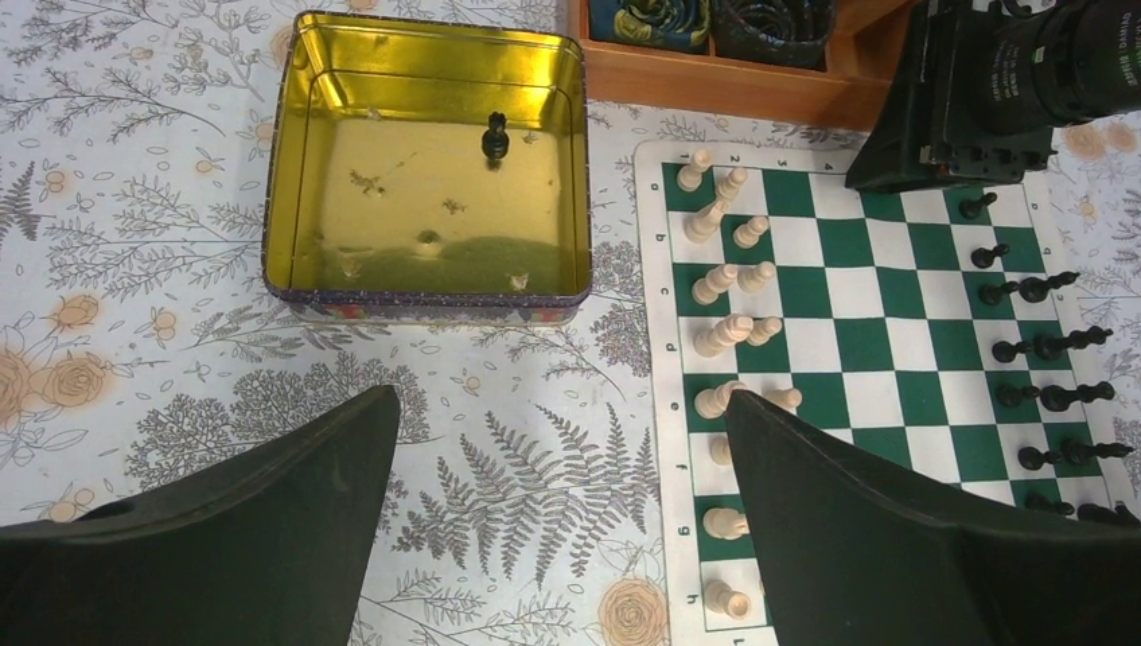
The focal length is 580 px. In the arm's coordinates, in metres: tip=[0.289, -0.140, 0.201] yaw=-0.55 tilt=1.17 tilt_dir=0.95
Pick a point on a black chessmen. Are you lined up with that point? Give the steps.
Black chessmen: pixel (1055, 397)
Where the gripper would land if lowered straight down: (511, 456)
Error right in the picture ≈ 0.373 m
Error up in the picture ≈ 0.044 m
Picture right, in the arm's axes = (cos(yaw), sin(yaw)) = (cos(-0.55), sin(-0.55)) = (0.853, -0.523)
Picture up, in the arm's axes = (-sin(yaw), cos(yaw)) = (0.523, 0.853)
Move = error right · picture right + error up · picture up = 0.373 · (0.853, -0.523) + 0.044 · (0.523, 0.853) = (0.341, -0.158) m
Goal = tip + move = (0.289, -0.140) + (0.341, -0.158) = (0.630, -0.298) m
Length of the move = √(0.341² + (-0.158)²) = 0.376 m
Lined up (within 0.02 m)? 0.376 ≥ 0.02, so no
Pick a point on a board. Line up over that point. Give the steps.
Board: pixel (892, 330)
Where the gripper would land if lowered straight down: (511, 456)
Error right in the picture ≈ 0.258 m
Error up in the picture ≈ 0.088 m
Picture right, in the arm's axes = (cos(yaw), sin(yaw)) = (cos(-0.55), sin(-0.55)) = (0.853, -0.523)
Picture up, in the arm's axes = (-sin(yaw), cos(yaw)) = (0.523, 0.853)
Move = error right · picture right + error up · picture up = 0.258 · (0.853, -0.523) + 0.088 · (0.523, 0.853) = (0.266, -0.060) m
Goal = tip + move = (0.289, -0.140) + (0.266, -0.060) = (0.555, -0.200) m
Length of the move = √(0.266² + (-0.060)²) = 0.273 m
Already lined up (within 0.02 m)? 0.273 ≥ 0.02, so no
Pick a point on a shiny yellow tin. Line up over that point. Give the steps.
Shiny yellow tin: pixel (425, 232)
Where the gripper would land if lowered straight down: (511, 456)
Error right in the picture ≈ -0.057 m
Error up in the picture ≈ 0.134 m
Picture right, in the arm's axes = (cos(yaw), sin(yaw)) = (cos(-0.55), sin(-0.55)) = (0.853, -0.523)
Picture up, in the arm's axes = (-sin(yaw), cos(yaw)) = (0.523, 0.853)
Move = error right · picture right + error up · picture up = -0.057 · (0.853, -0.523) + 0.134 · (0.523, 0.853) = (0.021, 0.144) m
Goal = tip + move = (0.289, -0.140) + (0.021, 0.144) = (0.310, 0.004) m
Length of the move = √(0.021² + 0.144²) = 0.146 m
Already lined up (within 0.02 m)? 0.146 ≥ 0.02, so no
